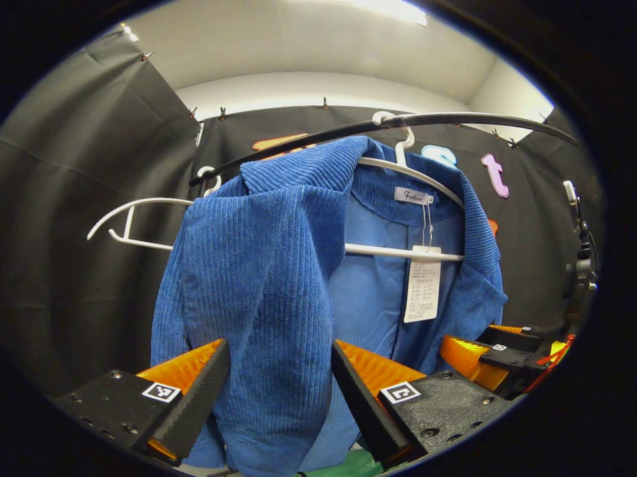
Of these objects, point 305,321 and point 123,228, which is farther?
point 123,228

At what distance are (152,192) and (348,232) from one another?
709 millimetres

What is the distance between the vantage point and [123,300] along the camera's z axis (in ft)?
1.251

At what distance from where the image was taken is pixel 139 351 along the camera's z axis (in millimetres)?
381

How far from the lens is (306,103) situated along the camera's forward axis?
107.5cm

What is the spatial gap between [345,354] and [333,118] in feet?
3.448

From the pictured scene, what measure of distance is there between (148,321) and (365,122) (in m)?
0.795

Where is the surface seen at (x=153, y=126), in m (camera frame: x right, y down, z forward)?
(-0.578, -0.485, 0.493)

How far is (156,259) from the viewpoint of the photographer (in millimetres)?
558

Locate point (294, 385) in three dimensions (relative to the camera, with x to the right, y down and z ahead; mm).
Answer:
(-9, 100, 97)

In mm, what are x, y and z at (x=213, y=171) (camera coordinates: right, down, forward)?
(-189, -145, 341)

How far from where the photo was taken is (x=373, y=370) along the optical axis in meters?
0.092

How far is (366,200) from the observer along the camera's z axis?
8.21 inches

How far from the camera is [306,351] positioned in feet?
0.337

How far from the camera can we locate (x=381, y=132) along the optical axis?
2.683 feet

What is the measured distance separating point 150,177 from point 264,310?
0.744m

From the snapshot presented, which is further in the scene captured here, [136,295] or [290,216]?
[136,295]

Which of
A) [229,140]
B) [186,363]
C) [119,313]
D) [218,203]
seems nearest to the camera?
[186,363]

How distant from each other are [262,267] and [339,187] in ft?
0.267

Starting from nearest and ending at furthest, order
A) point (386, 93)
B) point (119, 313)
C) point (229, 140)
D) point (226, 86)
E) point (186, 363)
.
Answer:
1. point (186, 363)
2. point (119, 313)
3. point (229, 140)
4. point (386, 93)
5. point (226, 86)

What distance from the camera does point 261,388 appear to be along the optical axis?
0.099 metres

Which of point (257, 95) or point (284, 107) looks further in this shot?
point (257, 95)

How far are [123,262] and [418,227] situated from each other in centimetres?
69.4
